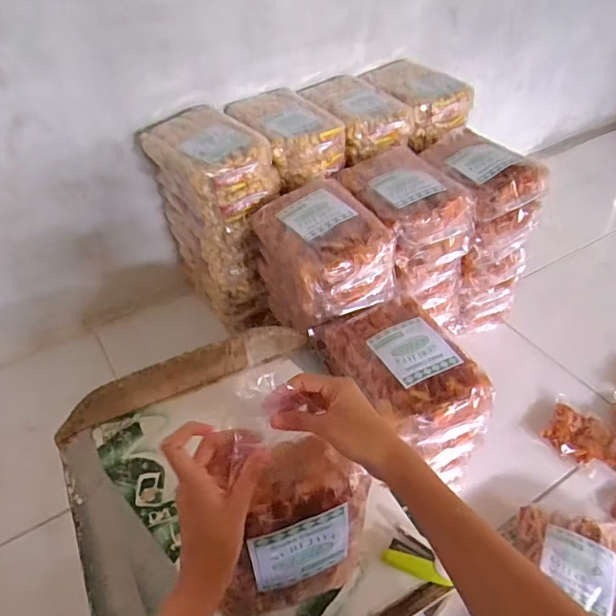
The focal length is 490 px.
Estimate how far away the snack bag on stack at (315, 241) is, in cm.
77.6
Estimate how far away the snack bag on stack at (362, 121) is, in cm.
101.2
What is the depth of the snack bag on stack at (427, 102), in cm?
108.0
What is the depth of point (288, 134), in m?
0.913
